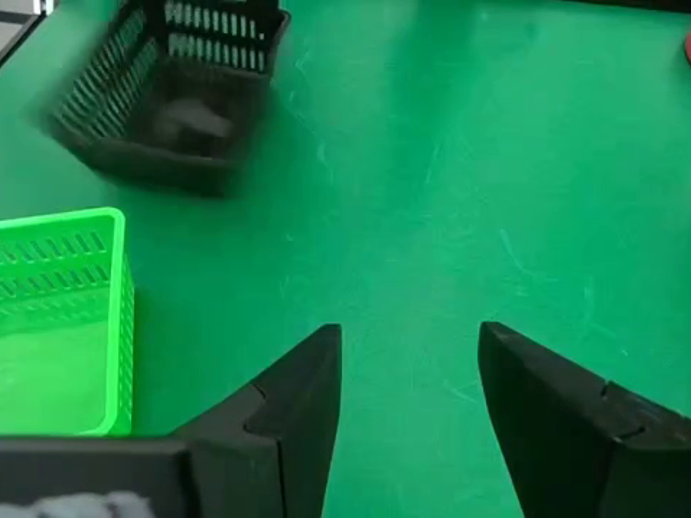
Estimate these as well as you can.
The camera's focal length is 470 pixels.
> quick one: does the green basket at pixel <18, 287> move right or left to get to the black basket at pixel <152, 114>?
right
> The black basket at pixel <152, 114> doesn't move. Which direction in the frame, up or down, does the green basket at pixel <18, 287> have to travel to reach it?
up
